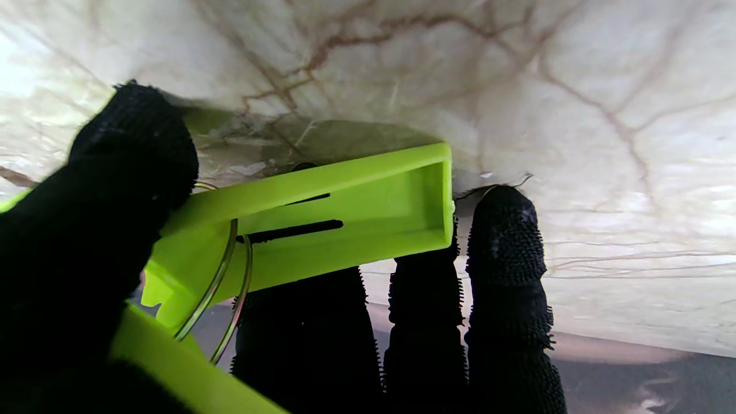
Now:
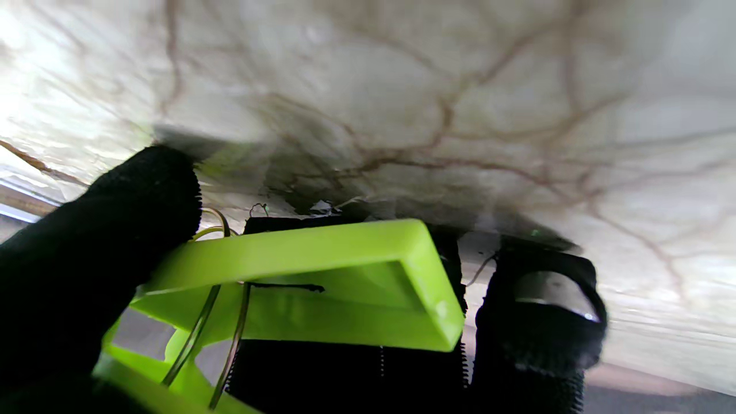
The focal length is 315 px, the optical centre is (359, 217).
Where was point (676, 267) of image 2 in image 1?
[638, 149]
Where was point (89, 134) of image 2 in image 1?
[25, 88]
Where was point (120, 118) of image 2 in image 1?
[52, 48]
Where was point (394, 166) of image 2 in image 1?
[341, 50]
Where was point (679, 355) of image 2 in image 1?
[661, 303]
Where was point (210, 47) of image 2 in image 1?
out of view
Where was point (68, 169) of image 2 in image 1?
[15, 162]
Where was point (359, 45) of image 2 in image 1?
out of view
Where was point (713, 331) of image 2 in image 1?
[687, 251]
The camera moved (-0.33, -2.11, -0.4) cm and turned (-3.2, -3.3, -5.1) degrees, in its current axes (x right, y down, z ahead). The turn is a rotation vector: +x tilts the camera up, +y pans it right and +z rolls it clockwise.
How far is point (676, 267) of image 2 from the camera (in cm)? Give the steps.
Match in image 1: (638, 149)
Lens distortion: small
With the camera's turn undone = (638, 149) rotated by (3.2, 3.3, 5.1) degrees = (682, 154)
Shift in y = 154 − 267 = -113 px
Pixels from centre = 154 − 217 = -63 px
Depth = (focal length × move down − pixels from centre × move ahead) / shift = (315 × (-2.11) − (-63) × (-0.4)) / (-113) = (-664.65 − 25.2) / (-113) = -689.85 / (-113) = 6.1 cm
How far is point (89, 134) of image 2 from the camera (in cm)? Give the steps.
Match in image 1: (25, 88)
Lens distortion: too large to triangulate
Depth by eye ≈ 8.2 cm
